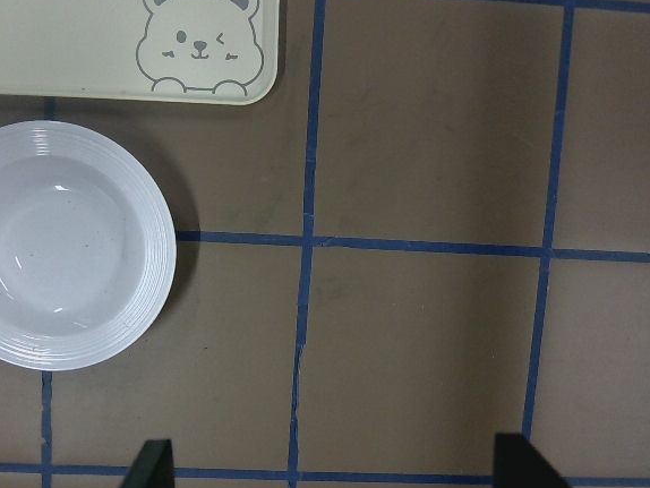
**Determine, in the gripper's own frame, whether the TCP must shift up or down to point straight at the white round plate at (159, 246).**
Up

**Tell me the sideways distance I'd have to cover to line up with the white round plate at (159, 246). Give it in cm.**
Left by 13.2 cm

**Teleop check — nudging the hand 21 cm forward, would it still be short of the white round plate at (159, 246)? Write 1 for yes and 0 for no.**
1

